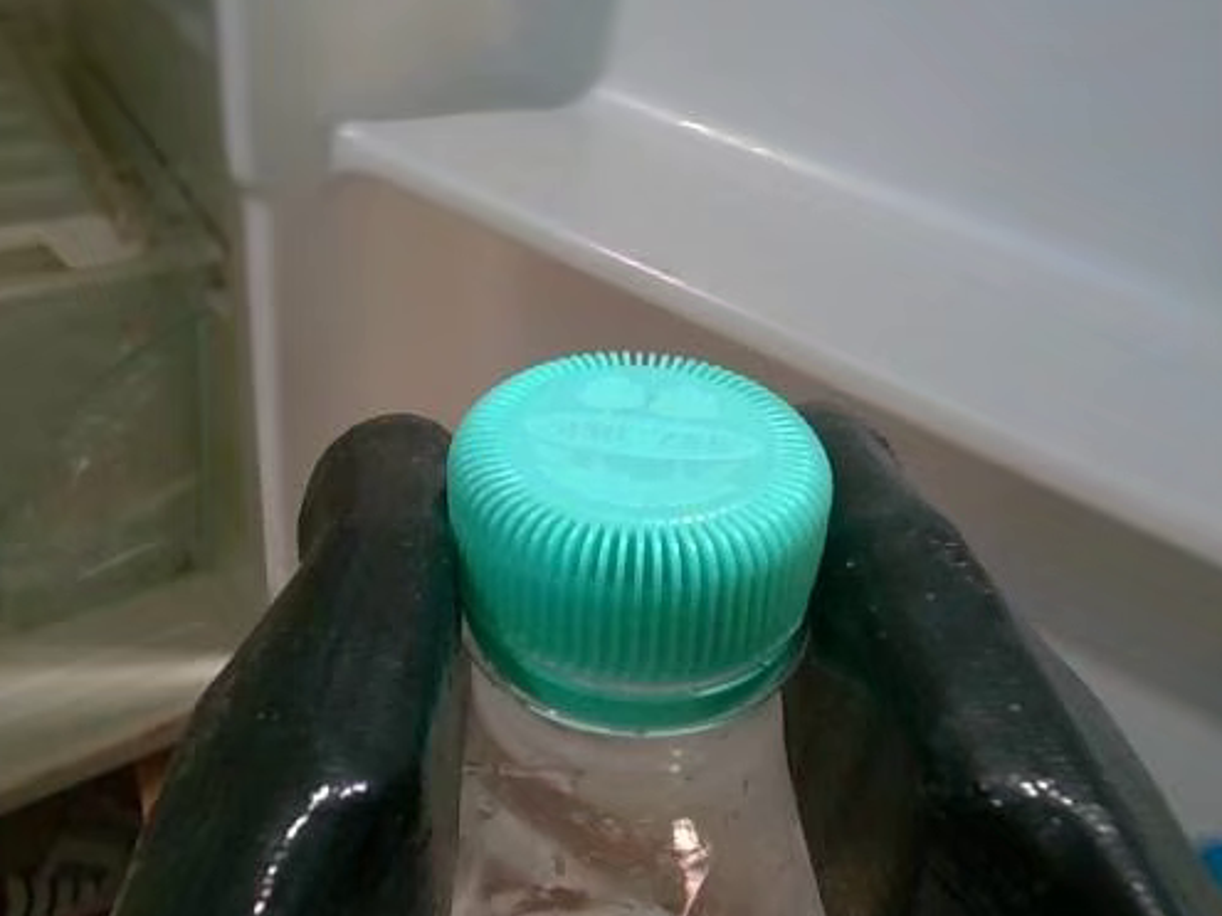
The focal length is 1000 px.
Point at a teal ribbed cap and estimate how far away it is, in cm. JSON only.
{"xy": [640, 497], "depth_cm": 7.1}
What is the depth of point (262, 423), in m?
0.288
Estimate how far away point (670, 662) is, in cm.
7.1
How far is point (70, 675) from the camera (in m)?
0.529
